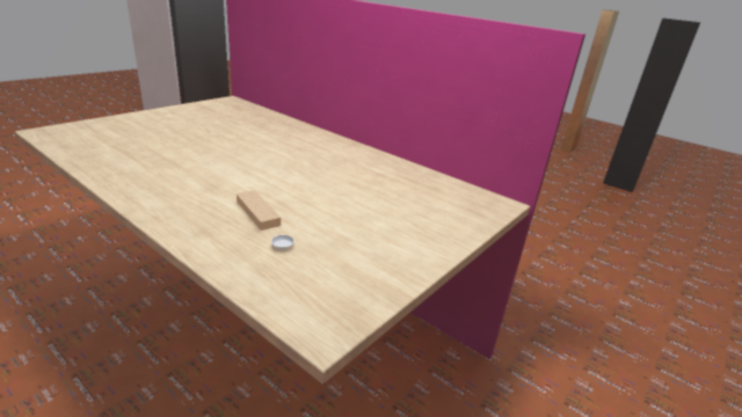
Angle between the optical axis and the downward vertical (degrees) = 62
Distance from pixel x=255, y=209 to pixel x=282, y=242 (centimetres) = 14
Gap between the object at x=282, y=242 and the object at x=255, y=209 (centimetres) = 6
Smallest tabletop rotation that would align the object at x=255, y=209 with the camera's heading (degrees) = 37
